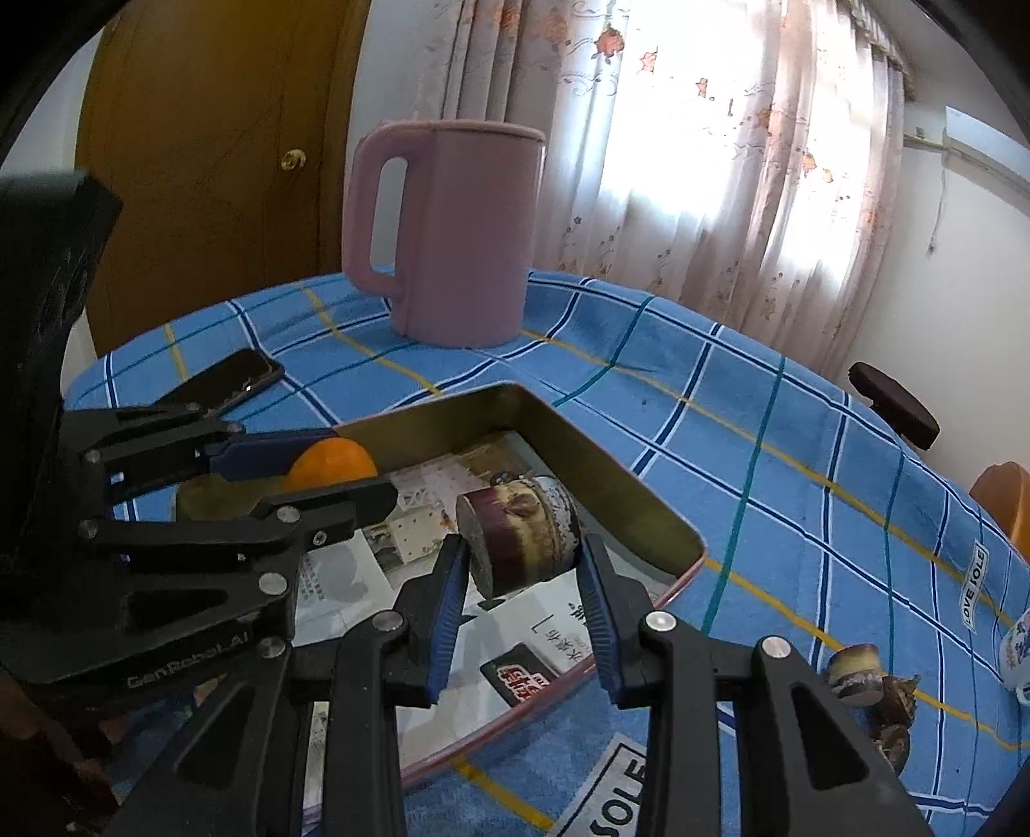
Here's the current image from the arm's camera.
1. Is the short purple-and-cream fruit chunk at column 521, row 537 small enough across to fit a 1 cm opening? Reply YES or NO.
NO
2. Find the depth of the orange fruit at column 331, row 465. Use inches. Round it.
around 5 in
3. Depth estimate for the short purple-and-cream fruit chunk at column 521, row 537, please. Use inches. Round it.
around 4 in
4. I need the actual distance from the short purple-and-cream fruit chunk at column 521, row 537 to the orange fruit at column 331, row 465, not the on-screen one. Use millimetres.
around 78 mm
